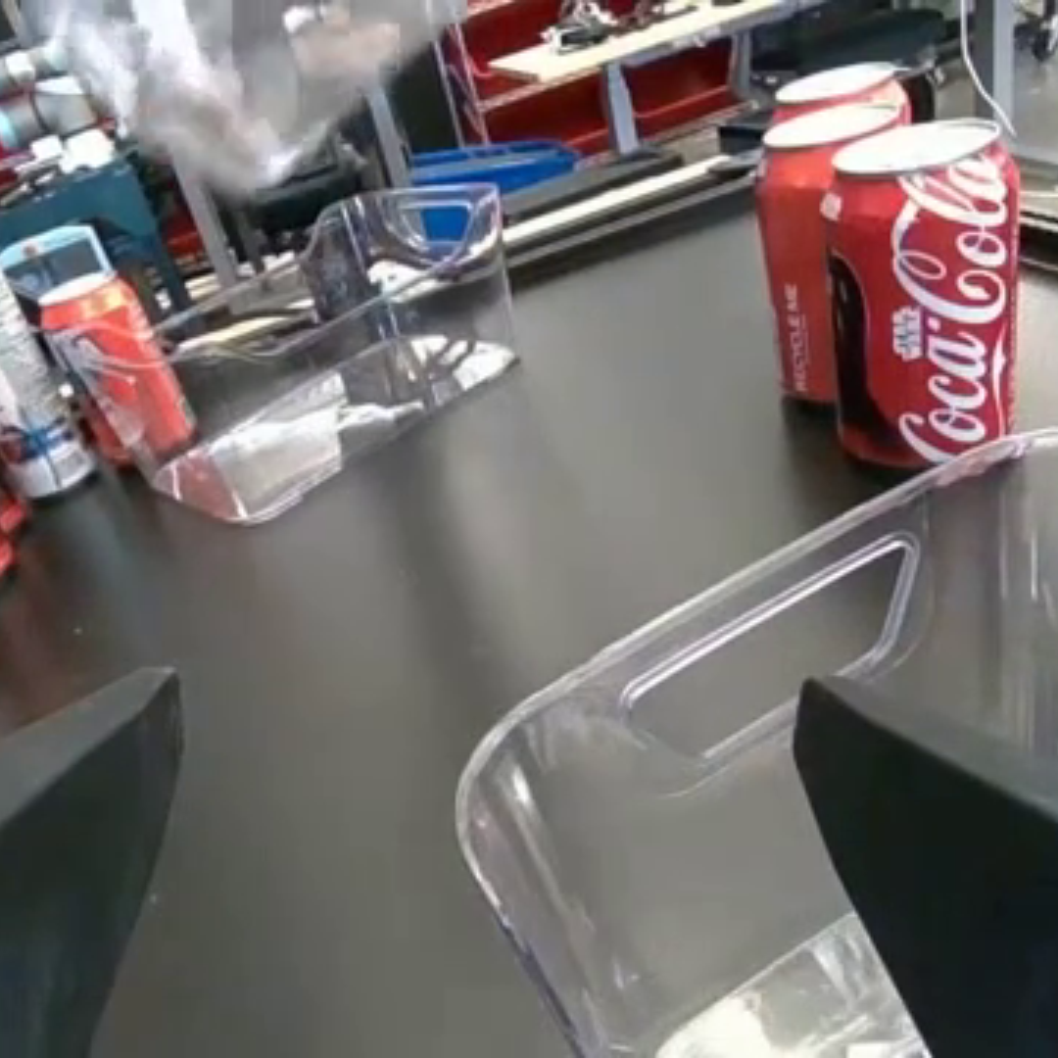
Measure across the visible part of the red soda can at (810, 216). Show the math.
Actual size ≈ 10.8 cm
Endpoints: (779, 356), (836, 107)
Apparent size = sqrt((836 - 779)^2 + (356 - 107)^2) = 255 px
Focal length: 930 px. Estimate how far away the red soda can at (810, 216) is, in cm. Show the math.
Depth = focal length * actual size / apparent size = 930 * 10.8 / 255 = 39.4 cm
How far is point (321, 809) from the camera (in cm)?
31.3
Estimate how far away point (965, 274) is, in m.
0.326
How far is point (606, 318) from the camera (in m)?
0.628
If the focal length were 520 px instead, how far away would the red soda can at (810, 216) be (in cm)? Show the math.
Depth = focal length * actual size / apparent size = 520 * 10.8 / 255 = 22.0 cm
